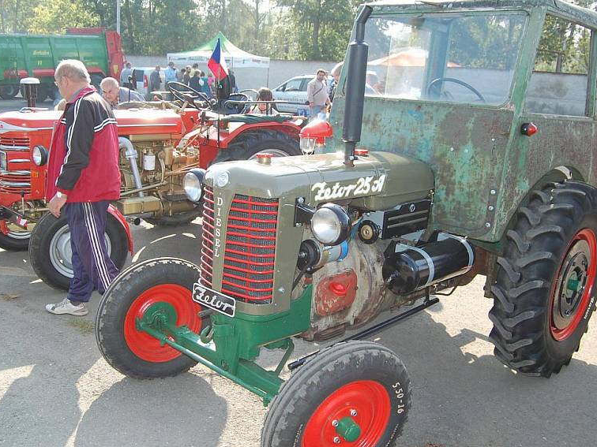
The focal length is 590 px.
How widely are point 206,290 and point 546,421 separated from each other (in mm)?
2024

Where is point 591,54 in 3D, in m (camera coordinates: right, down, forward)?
(1.89, -1.09, 3.80)

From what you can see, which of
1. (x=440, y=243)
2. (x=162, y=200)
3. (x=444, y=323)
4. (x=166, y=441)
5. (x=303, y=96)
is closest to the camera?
(x=166, y=441)

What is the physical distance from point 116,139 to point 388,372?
259 cm

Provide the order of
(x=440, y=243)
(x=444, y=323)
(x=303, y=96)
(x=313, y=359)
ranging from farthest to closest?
(x=303, y=96) > (x=444, y=323) > (x=440, y=243) > (x=313, y=359)

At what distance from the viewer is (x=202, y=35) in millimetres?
41714

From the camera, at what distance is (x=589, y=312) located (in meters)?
3.90

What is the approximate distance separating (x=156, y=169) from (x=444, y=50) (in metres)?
3.50

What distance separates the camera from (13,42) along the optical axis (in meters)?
21.0

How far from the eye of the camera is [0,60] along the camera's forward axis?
21.1m

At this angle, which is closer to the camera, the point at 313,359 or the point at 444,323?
the point at 313,359

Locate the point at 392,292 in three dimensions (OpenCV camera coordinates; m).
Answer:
(0.54, 0.40, 3.37)

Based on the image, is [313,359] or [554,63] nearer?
[313,359]

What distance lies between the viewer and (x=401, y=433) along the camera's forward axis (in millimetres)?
2757

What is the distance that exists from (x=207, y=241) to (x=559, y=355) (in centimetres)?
225

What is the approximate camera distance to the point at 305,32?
33.8m

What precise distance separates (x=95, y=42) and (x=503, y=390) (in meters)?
22.3

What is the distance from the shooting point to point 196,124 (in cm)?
685

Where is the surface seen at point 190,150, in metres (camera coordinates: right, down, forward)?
(-1.21, -0.82, 6.61)

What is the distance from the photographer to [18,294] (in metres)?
4.70

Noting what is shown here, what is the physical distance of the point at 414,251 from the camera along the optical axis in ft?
10.5

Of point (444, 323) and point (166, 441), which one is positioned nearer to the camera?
point (166, 441)

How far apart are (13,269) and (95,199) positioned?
1.81 meters
